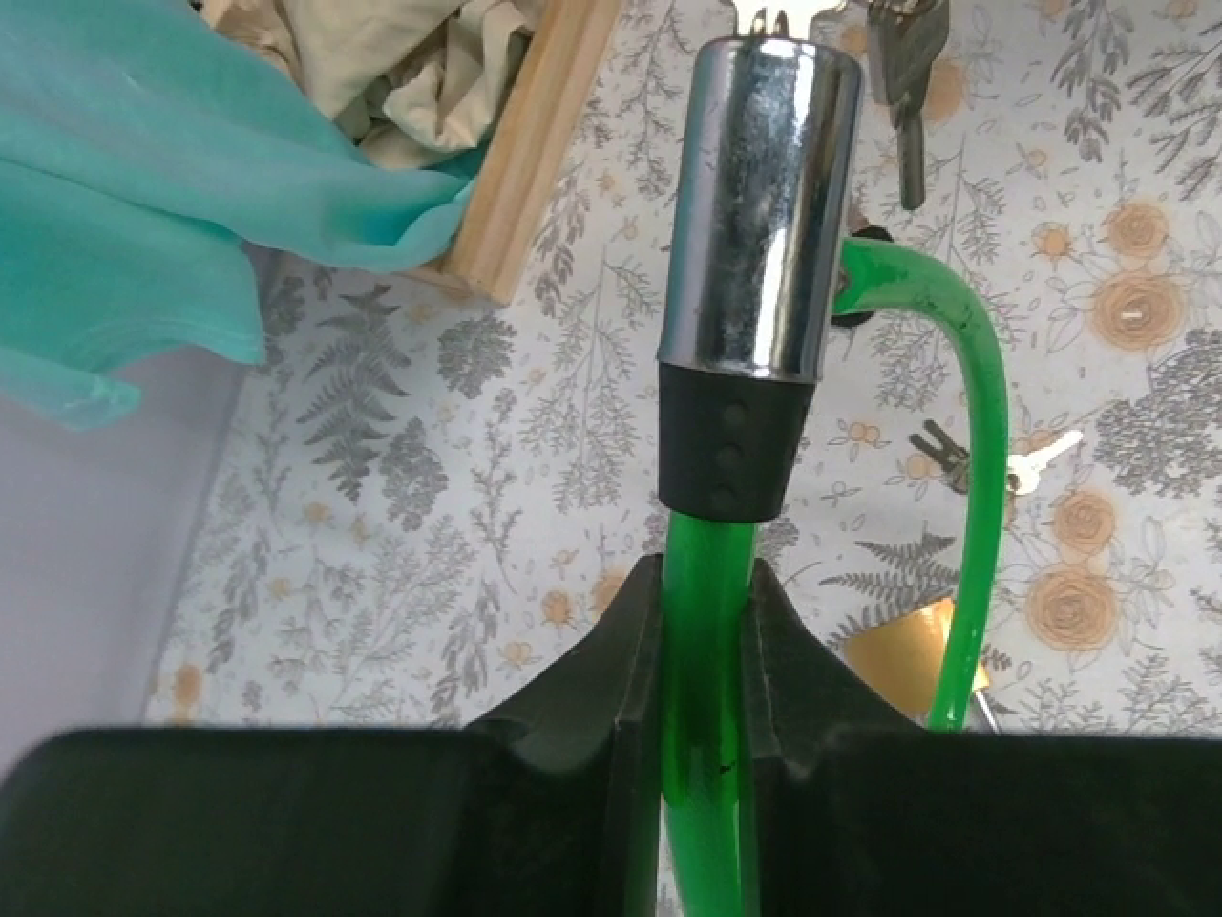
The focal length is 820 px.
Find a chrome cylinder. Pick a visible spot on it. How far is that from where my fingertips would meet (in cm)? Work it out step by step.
Where the fingertips would meet: at (705, 571), depth ≈ 14.9 cm
Chrome cylinder: at (772, 106), depth ≈ 9.0 cm
Forward = object depth − fingertip depth = 9.0 − 14.9 = -5.9 cm
Right of the fingertips ≈ 0.8 cm
Down from the fingertips ≈ -5.8 cm
Total distance = √(forward² + right² + down²) = √((-5.9)² + 0.8² + (-5.8)²) = 8.3 cm
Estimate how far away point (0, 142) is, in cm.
25.9
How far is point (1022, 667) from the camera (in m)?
0.38
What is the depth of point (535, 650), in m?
0.48
